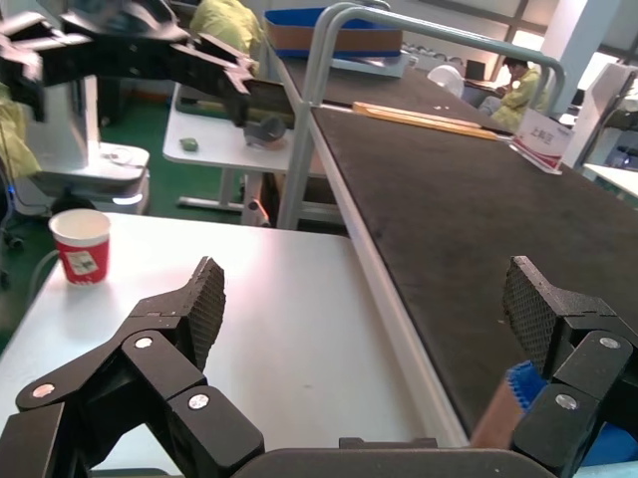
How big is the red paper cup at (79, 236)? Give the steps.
Actual size: about 11.7 cm
Opposite edges: (79, 207), (79, 284)
Size in pixels = 284 - 207 = 77 px
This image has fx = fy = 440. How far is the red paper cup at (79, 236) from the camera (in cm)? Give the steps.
Distance = focal length * actual size / size in pixels = 440 * 11.7 / 77 = 66.9 cm
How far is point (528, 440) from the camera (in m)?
0.07
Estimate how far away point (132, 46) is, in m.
0.28
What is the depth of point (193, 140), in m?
1.30
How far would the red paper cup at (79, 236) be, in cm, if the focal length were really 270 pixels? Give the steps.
Distance = focal length * actual size / size in pixels = 270 * 11.7 / 77 = 41.0 cm
